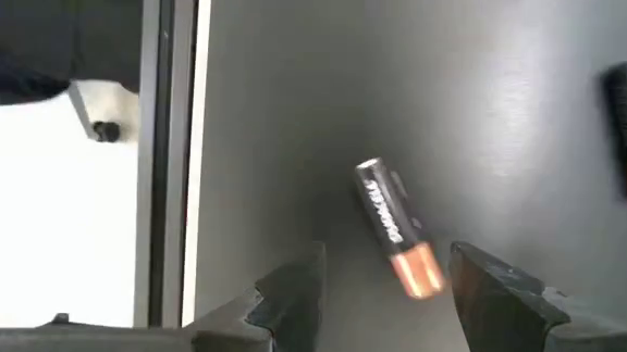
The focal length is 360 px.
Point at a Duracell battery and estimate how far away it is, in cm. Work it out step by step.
Location: (398, 227)
Edge pixels: (368, 161), (428, 296)
Size in pixels = sqrt((428 - 368)**2 + (296 - 161)**2) = 148 px
Real size ~ 5.8 cm
Distance from the camera = focal length * real size / size in pixels = 360 * 5.8 / 148 = 14.1 cm
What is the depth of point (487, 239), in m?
0.136
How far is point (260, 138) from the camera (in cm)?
14.1
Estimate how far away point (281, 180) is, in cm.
14.3
